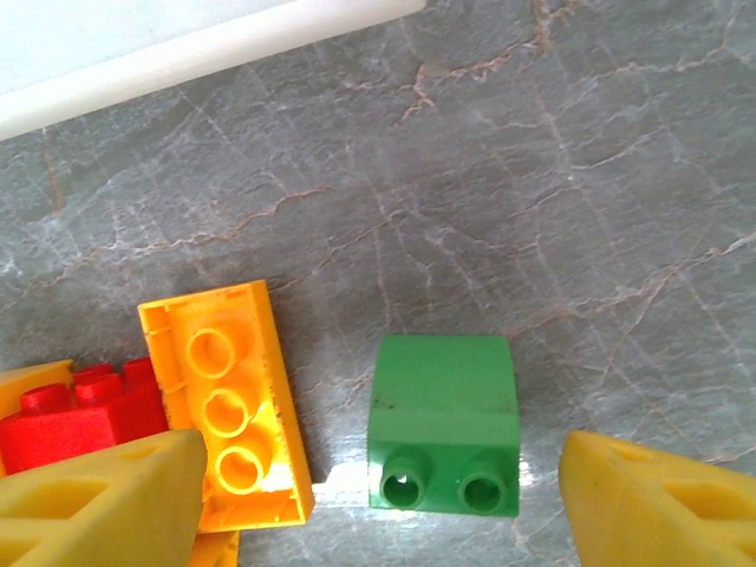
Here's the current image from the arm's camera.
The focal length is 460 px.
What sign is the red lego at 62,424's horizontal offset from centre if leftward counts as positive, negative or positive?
Positive.
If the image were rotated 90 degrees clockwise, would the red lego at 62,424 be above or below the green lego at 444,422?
Above.
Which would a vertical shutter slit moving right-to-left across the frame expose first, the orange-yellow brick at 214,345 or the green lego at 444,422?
The green lego.
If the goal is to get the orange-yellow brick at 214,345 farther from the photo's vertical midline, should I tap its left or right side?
Right.
